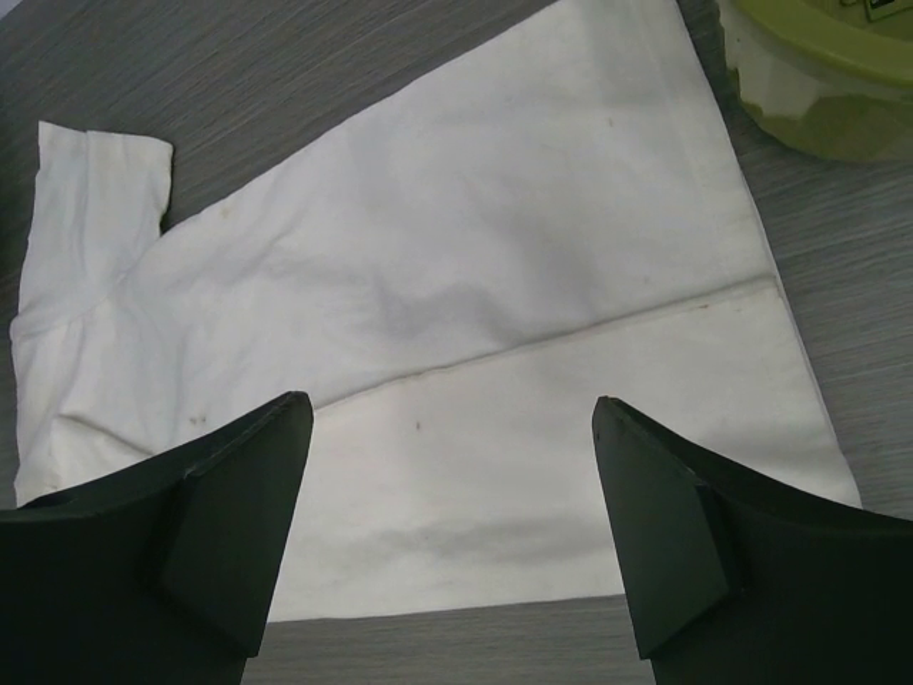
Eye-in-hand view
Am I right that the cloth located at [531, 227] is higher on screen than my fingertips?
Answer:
yes
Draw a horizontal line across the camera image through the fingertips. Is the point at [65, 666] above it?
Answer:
no
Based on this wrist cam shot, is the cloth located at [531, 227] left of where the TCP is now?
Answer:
no
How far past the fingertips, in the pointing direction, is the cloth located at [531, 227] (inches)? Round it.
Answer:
7 in
